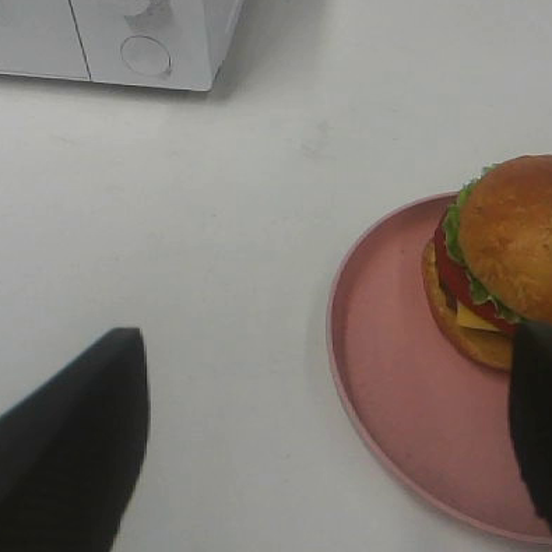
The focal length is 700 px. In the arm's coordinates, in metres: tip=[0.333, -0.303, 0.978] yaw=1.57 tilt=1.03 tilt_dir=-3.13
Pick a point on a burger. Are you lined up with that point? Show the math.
Burger: pixel (548, 260)
Going straight down, the gripper lands: below the image
Error right in the image ~ 0.106 m
Error up in the image ~ 0.127 m
Image right, in the arm's axes = (cos(yaw), sin(yaw)) = (cos(1.57), sin(1.57)) = (0.001, 1.000)
Image up, in the arm's axes = (-sin(yaw), cos(yaw)) = (-1.000, 0.001)
Move = error right * image right + error up * image up = 0.106 * (0.001, 1.000) + 0.127 * (-1.000, 0.001) = (-0.127, 0.106) m
Goal = tip + move = (0.333, -0.303) + (-0.127, 0.106) = (0.206, -0.197) m
Distance to move = sqrt((-0.127)**2 + 0.106**2) = 0.165 m
Lined up (within 0.02 m)? 0.165 >= 0.02, so no
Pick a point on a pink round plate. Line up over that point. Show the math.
Pink round plate: pixel (410, 371)
Going straight down, the gripper lands: below the image
Error right in the image ~ 0.047 m
Error up in the image ~ 0.108 m
Image right, in the arm's axes = (cos(yaw), sin(yaw)) = (cos(1.57), sin(1.57)) = (0.001, 1.000)
Image up, in the arm's axes = (-sin(yaw), cos(yaw)) = (-1.000, 0.001)
Move = error right * image right + error up * image up = 0.047 * (0.001, 1.000) + 0.108 * (-1.000, 0.001) = (-0.108, 0.047) m
Goal = tip + move = (0.333, -0.303) + (-0.108, 0.047) = (0.225, -0.256) m
Distance to move = sqrt((-0.108)**2 + 0.047**2) = 0.118 m
Lined up already (within 0.02 m)? 0.118 >= 0.02, so no
